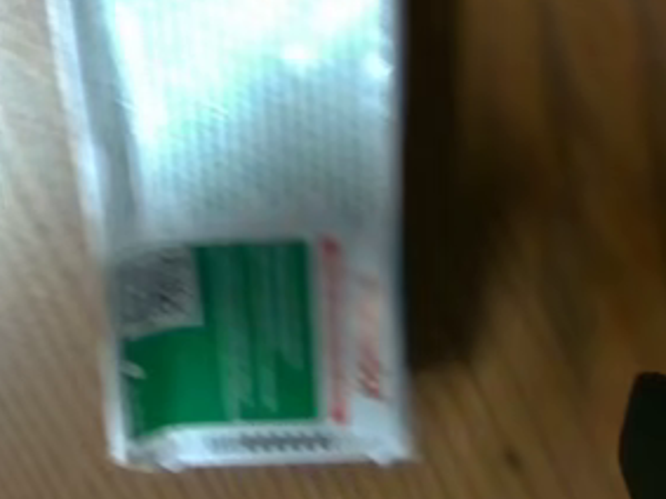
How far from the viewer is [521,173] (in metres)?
0.14

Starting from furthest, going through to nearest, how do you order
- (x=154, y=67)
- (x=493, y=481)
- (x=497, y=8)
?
(x=493, y=481) > (x=497, y=8) > (x=154, y=67)

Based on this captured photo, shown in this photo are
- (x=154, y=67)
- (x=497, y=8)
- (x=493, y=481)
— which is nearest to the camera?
(x=154, y=67)

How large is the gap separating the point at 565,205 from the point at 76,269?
3.66 inches

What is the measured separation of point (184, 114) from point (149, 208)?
0.64 inches

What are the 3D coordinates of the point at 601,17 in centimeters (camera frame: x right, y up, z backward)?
(4.4, 3.9, -13.1)

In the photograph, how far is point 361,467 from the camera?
0.538 feet

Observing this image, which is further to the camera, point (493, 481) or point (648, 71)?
point (493, 481)

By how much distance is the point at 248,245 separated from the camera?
120mm

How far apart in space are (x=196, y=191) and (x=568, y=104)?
0.07 meters

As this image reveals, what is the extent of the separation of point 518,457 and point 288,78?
93 millimetres

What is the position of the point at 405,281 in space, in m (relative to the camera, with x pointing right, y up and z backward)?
(0.013, -0.006, -0.148)

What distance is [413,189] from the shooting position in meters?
0.14

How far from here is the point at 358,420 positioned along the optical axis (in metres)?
0.13

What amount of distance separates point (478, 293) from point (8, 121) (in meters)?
0.09

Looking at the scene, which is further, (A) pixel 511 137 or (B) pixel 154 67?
(A) pixel 511 137

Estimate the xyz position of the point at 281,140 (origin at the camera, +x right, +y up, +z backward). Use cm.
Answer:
(-0.8, 1.7, -11.5)

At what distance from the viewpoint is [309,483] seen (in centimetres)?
16.6

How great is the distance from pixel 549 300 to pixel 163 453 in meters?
0.07

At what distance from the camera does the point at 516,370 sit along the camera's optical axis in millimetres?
155

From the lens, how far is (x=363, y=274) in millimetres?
124

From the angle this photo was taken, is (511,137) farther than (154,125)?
Yes

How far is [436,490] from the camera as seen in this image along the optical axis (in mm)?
165
